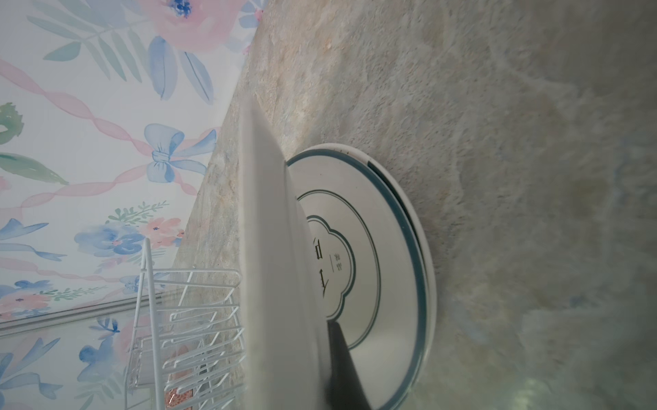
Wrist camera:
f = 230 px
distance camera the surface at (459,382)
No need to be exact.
5 inches
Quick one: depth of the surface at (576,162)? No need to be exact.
4 inches
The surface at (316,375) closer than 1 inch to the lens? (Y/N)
N
